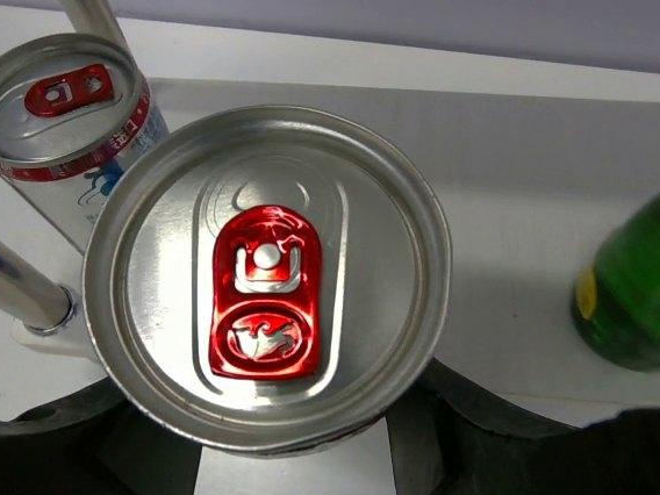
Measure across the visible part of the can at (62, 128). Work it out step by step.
True span ≈ 4.9 cm
Opposite edges: (11, 184), (131, 56)
Span in pixels = √((131 - 11)² + (184 - 56)²) = 175 px
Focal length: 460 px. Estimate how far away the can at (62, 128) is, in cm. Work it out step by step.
Distance from the camera = focal length · true span / span in pixels = 460 · 4.9 / 175 = 12.9 cm
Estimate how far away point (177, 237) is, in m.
0.08
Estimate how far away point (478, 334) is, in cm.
22.8
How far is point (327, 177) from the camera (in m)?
0.08
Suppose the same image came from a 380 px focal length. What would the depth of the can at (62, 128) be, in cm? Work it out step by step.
Distance from the camera = focal length · true span / span in pixels = 380 · 4.9 / 175 = 10.6 cm
